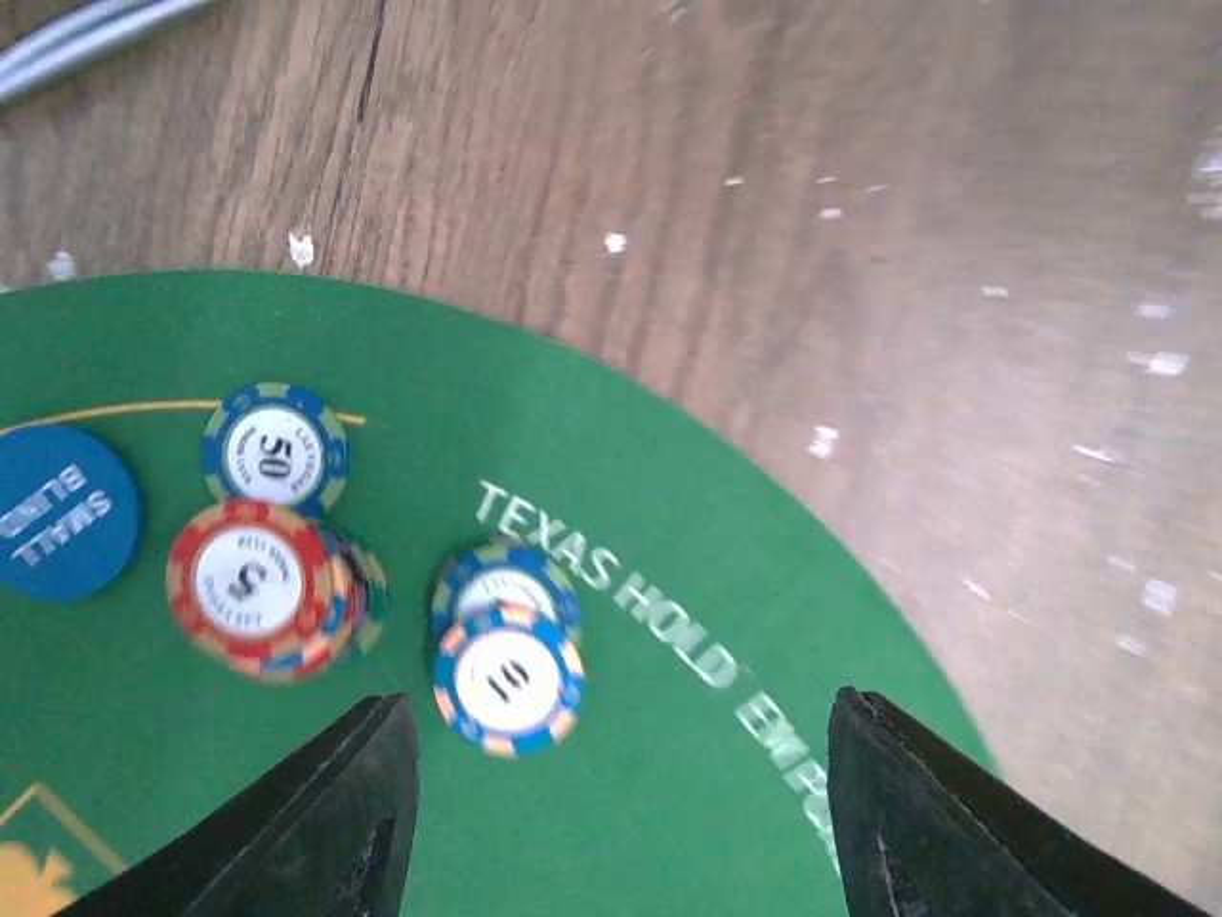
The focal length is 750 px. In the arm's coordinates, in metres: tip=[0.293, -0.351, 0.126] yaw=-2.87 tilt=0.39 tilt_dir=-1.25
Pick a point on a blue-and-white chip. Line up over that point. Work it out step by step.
Blue-and-white chip: pixel (506, 669)
Where the gripper would land: (632, 572)
Error right in the image ≈ -0.034 m
Error up in the image ≈ -0.024 m
Image right, in the arm's axes = (cos(yaw), sin(yaw)) = (cos(-2.87), sin(-2.87)) = (-0.963, -0.268)
Image up, in the arm's axes = (-sin(yaw), cos(yaw)) = (0.268, -0.963)
Move = error right × image right + error up × image up = -0.034 × (-0.963, -0.268) + (-0.024) × (0.268, -0.963) = (0.026, 0.032) m
Goal = tip + move = (0.293, -0.351) + (0.026, 0.032) = (0.319, -0.319) m
Distance to move = √(0.026² + 0.032²) = 0.041 m
Lined up before moving (within 0.02 m)? 0.041 ≥ 0.02, so no
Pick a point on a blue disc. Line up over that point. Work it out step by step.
Blue disc: pixel (69, 501)
Where the gripper would land: (632, 572)
Error right in the image ≈ -0.154 m
Error up in the image ≈ 0.022 m
Image right, in the arm's axes = (cos(yaw), sin(yaw)) = (cos(-2.87), sin(-2.87)) = (-0.963, -0.268)
Image up, in the arm's axes = (-sin(yaw), cos(yaw)) = (0.268, -0.963)
Move = error right × image right + error up × image up = -0.154 × (-0.963, -0.268) + 0.022 × (0.268, -0.963) = (0.154, 0.020) m
Goal = tip + move = (0.293, -0.351) + (0.154, 0.020) = (0.447, -0.331) m
Distance to move = √(0.154² + 0.020²) = 0.155 m
Lined up before moving (within 0.02 m)? 0.155 ≥ 0.02, so no
